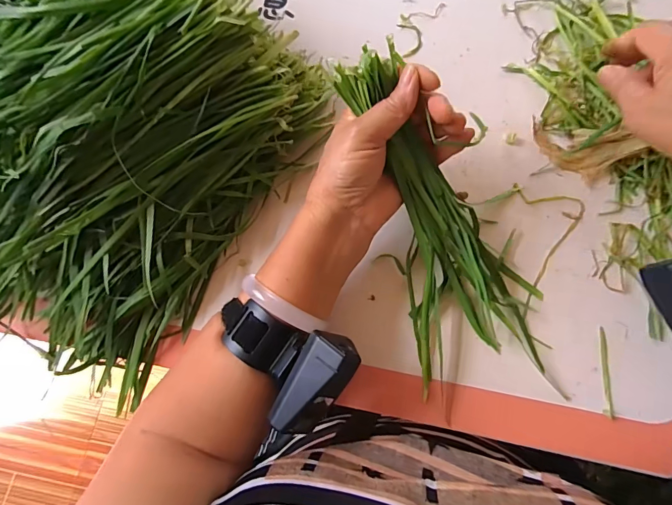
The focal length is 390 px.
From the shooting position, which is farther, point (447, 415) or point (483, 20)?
point (483, 20)

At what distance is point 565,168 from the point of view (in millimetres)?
361

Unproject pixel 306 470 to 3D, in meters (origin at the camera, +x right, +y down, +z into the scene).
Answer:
(-0.017, 0.130, 0.235)

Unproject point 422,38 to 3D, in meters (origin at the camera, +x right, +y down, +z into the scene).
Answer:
(0.088, -0.217, 0.400)

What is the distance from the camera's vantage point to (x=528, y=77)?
0.385m

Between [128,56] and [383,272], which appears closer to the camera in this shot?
[128,56]

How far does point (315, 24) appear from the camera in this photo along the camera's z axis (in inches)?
15.97

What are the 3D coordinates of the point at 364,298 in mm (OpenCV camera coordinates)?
(24, 39, 335)

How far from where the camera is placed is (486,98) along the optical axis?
15.17 inches

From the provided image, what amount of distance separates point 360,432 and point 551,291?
0.205 meters

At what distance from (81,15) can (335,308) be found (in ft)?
0.919

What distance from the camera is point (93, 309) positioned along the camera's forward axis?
0.321 meters

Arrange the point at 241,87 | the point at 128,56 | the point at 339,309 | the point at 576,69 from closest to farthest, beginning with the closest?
the point at 128,56 → the point at 241,87 → the point at 339,309 → the point at 576,69

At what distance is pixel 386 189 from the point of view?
289mm

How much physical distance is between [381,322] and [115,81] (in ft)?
0.862

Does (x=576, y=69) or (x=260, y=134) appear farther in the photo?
(x=576, y=69)

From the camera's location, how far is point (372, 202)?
0.284m

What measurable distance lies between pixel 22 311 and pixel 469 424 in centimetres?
36.8

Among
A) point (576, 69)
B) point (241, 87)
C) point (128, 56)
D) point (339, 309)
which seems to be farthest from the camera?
point (576, 69)

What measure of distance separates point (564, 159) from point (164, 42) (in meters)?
0.344

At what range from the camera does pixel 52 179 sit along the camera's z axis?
27.2 cm

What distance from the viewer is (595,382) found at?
1.049ft

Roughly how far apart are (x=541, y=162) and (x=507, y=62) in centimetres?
11.1
